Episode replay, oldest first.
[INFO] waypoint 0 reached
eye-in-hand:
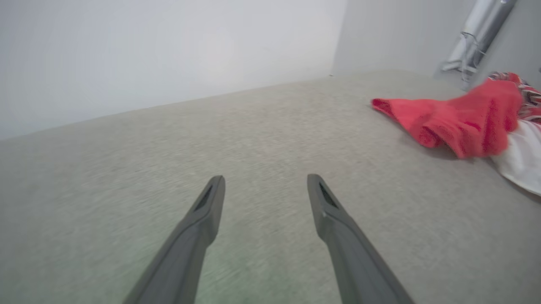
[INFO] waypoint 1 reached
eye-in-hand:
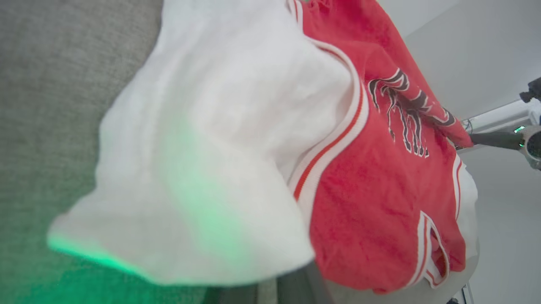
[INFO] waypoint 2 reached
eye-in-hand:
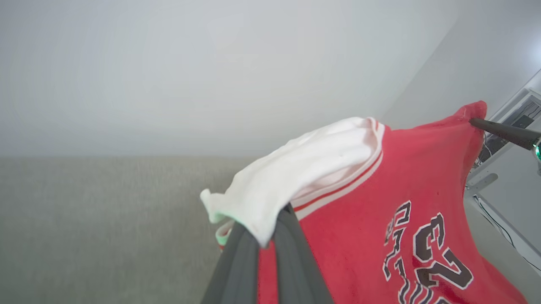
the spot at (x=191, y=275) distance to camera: 17.6cm
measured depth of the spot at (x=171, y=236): 19.4cm
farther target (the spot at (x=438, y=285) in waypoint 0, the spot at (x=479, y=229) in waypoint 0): The spot at (x=479, y=229) in waypoint 0
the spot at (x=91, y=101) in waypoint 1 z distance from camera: 6.5cm
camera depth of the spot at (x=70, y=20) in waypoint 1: 6.4cm
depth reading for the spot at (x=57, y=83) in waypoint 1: 6.1cm
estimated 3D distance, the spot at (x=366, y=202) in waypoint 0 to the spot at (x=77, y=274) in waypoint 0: 23.3cm
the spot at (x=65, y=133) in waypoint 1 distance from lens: 6.2cm
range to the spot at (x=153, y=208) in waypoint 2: 20.8cm
